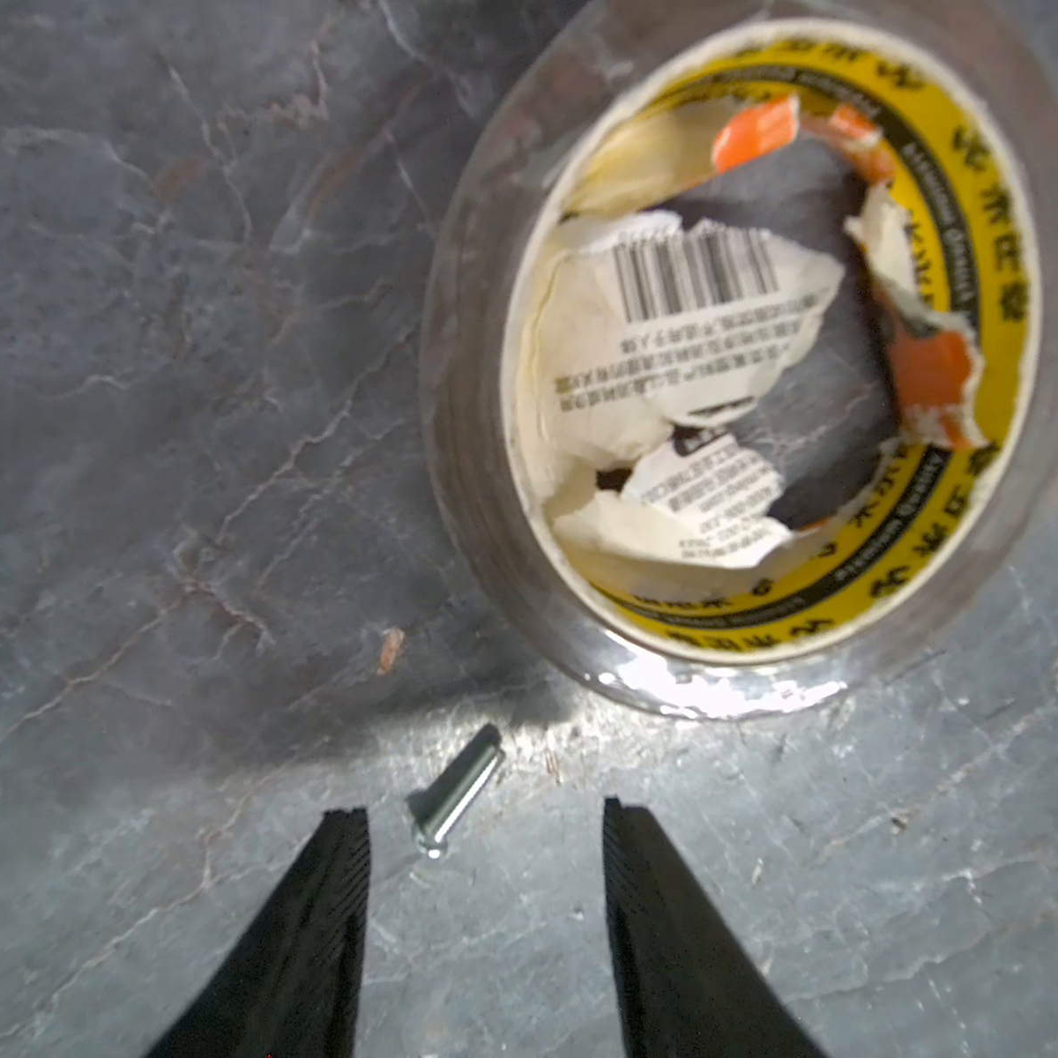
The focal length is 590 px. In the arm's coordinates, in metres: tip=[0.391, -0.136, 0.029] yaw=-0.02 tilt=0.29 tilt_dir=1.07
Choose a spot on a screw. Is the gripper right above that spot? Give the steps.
Screw: at (443, 802)
Going straight down, the gripper lands at: (464, 777)
Gap right in the picture ≈ -0.005 m
Gap up in the picture ≈ -0.005 m
Picture right, in the arm's axes = (cos(yaw), sin(yaw)) = (cos(-0.02), sin(-0.02)) = (1.000, -0.020)
Picture up, in the arm's axes = (-sin(yaw), cos(yaw)) = (0.020, 1.000)
Move = gap right * picture right + gap up * picture up = -0.005 * (1.000, -0.020) + (-0.005) * (0.020, 1.000) = (-0.005, -0.005) m
Target = tip + move = (0.391, -0.136) + (-0.005, -0.005) = (0.386, -0.141) m
Distance to move = sqrt((-0.005)^2 + (-0.005)^2) = 0.007 m
Lined up (within 0.02 m)? 0.007 < 0.02, so yes
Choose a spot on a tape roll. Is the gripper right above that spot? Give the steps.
Tape roll: at (778, 641)
Going straight down, the gripper lands at: (464, 777)
Gap right in the picture ≈ 0.048 m
Gap up in the picture ≈ 0.030 m
Picture right, in the arm's axes = (cos(yaw), sin(yaw)) = (cos(-0.02), sin(-0.02)) = (1.000, -0.020)
Picture up, in the arm's axes = (-sin(yaw), cos(yaw)) = (0.020, 1.000)
Move = gap right * picture right + gap up * picture up = 0.048 * (1.000, -0.020) + 0.030 * (0.020, 1.000) = (0.049, 0.029) m
Target = tip + move = (0.391, -0.136) + (0.049, 0.029) = (0.440, -0.107) m
Distance to move = sqrt(0.049^2 + 0.029^2) = 0.057 m
Lined up (within 0.02 m)? 0.057 >= 0.02, so no
